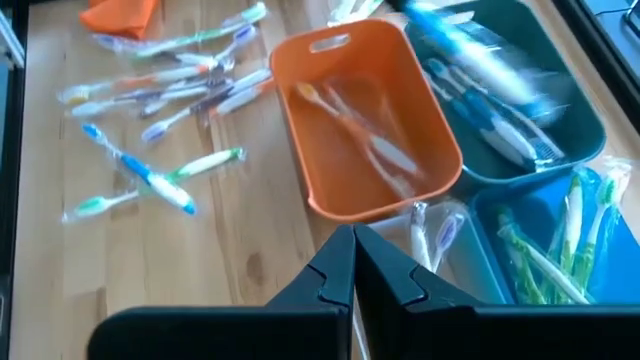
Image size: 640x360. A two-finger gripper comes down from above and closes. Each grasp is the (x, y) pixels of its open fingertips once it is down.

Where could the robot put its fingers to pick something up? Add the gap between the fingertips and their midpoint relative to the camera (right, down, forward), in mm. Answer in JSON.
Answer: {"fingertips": [[146, 195], [169, 169]], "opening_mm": 38, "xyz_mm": [-192, 3, 369]}

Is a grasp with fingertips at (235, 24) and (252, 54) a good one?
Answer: Yes

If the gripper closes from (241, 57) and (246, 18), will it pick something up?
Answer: No

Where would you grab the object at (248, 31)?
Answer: [[222, 49], [267, 29]]

